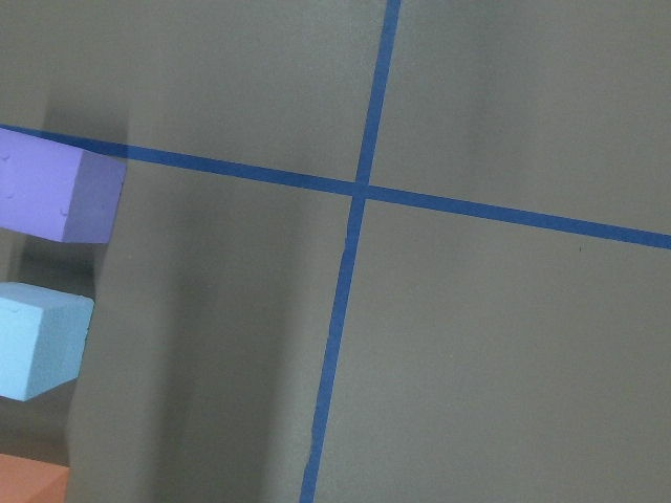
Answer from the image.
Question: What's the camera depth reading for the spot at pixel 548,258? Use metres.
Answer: 0.35 m

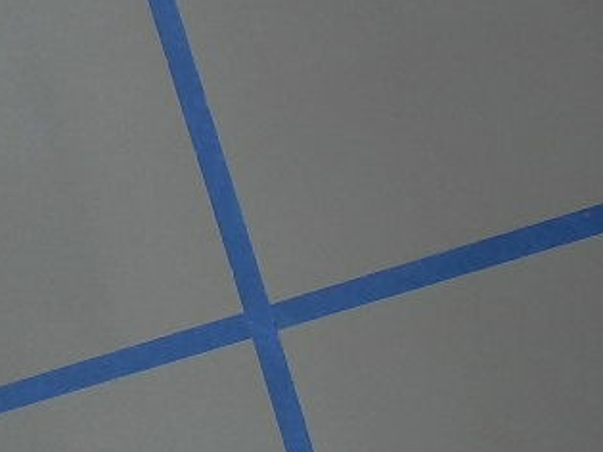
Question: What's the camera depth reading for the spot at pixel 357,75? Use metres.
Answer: 0.33 m

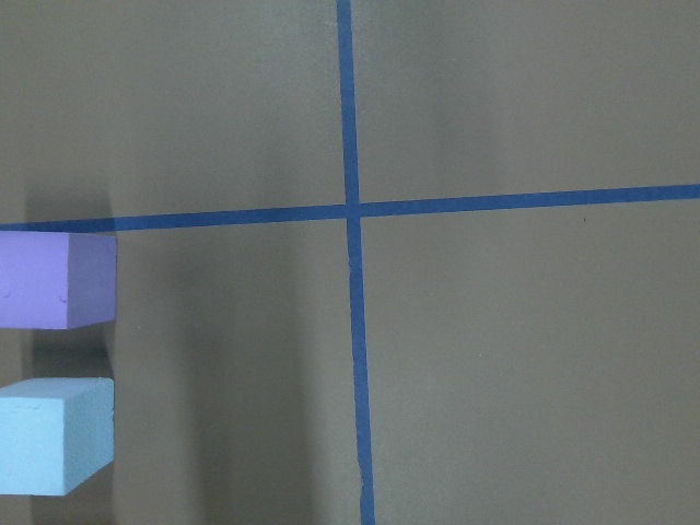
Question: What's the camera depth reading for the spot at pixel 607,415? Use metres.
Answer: 0.36 m

